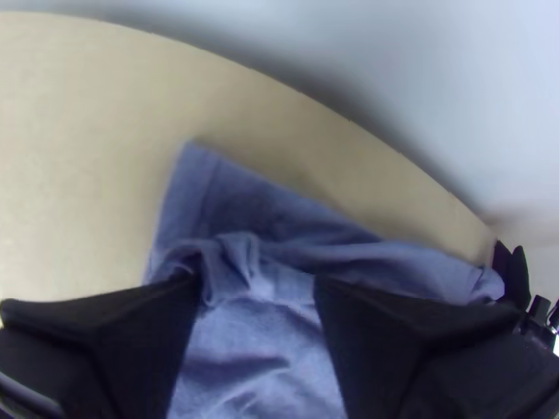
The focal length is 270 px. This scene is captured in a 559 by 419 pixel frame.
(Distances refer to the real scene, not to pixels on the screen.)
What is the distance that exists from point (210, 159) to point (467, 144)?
481 millimetres

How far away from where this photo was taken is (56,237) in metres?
0.101

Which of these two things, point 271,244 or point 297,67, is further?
point 297,67

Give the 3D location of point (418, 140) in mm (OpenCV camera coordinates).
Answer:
(255, -126, 432)

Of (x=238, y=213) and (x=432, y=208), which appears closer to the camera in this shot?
(x=238, y=213)

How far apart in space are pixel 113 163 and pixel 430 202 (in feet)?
1.123

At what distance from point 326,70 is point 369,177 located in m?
0.168

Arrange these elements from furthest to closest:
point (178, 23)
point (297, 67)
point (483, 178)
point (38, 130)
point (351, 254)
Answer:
point (483, 178), point (297, 67), point (178, 23), point (351, 254), point (38, 130)

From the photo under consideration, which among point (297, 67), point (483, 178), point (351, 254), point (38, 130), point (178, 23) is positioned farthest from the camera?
point (483, 178)

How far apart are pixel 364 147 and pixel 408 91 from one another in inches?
6.62

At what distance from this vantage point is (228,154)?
161 mm

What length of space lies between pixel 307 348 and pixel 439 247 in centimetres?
25.2

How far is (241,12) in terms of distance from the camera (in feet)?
0.752

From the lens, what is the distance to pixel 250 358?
0.145 metres

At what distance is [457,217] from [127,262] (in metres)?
0.451

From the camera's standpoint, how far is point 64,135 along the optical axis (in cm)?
10.7

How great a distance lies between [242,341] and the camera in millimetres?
142

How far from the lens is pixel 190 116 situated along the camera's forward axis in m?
0.150

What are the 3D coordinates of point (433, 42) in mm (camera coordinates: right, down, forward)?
(181, -190, 224)

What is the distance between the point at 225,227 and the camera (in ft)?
0.495

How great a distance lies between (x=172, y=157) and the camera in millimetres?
141

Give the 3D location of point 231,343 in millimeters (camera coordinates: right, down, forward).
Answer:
(-26, 77, 139)

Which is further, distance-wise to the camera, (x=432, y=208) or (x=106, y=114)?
(x=432, y=208)
